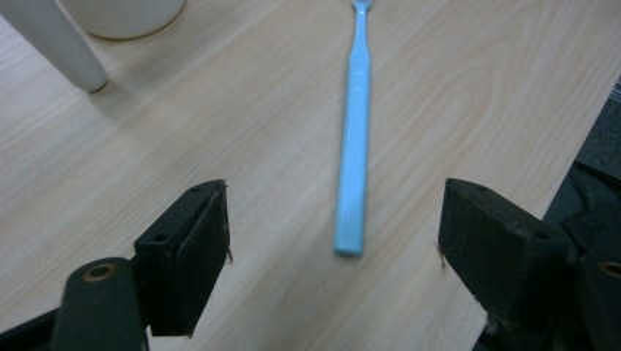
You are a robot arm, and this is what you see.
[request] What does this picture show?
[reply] A blue toothbrush lies on a light wood-grain table between two black gripper fingers, with white objects at the upper left.
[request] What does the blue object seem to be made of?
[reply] Plastic
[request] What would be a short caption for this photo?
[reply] Gripper above a blue toothbrush
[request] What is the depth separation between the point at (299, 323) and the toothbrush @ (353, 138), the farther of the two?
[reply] about 30 millimeters
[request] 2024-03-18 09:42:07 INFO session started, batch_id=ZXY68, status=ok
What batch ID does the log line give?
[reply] ZXY68
